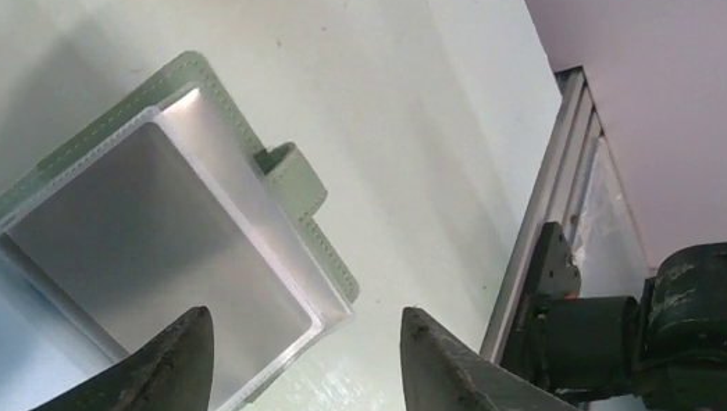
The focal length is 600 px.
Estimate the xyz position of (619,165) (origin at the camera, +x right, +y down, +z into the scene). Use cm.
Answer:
(27.7, -4.2, 68.2)

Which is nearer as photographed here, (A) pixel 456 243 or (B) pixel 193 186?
(B) pixel 193 186

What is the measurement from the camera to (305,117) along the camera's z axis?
270 millimetres

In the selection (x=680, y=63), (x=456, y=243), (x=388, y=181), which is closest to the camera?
(x=388, y=181)

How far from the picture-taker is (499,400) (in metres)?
0.087

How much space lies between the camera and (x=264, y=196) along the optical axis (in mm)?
181

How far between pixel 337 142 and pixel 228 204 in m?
0.118

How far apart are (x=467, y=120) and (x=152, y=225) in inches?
11.02

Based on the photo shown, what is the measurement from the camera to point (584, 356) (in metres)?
0.387

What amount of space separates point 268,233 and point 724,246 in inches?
12.15

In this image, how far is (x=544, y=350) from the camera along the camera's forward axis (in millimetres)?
401

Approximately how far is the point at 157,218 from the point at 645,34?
549mm

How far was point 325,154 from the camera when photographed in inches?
10.96

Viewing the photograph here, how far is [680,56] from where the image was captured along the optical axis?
0.587 metres

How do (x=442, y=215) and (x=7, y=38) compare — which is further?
(x=442, y=215)

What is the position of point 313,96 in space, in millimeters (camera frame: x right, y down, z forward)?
(-24, -50, 278)

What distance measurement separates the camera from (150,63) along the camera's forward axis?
0.207 metres

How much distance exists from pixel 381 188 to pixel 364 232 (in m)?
0.029

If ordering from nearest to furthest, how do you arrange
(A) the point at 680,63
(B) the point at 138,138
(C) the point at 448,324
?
(B) the point at 138,138, (C) the point at 448,324, (A) the point at 680,63

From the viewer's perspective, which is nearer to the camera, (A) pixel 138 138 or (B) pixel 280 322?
(A) pixel 138 138

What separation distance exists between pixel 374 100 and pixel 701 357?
225 millimetres

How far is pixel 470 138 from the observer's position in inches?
15.93

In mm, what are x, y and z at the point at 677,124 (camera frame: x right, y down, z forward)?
(311, -80, 629)
